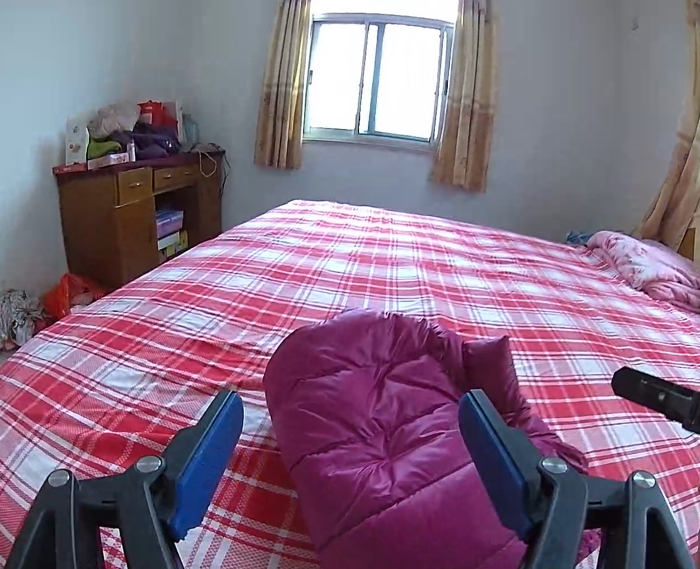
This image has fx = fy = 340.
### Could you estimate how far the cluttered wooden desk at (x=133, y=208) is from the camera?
~1.49 m.

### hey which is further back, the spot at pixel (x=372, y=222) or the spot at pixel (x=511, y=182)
The spot at pixel (x=511, y=182).

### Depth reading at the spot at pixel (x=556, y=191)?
~2.00 m.

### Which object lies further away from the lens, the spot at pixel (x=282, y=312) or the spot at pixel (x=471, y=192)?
The spot at pixel (x=471, y=192).

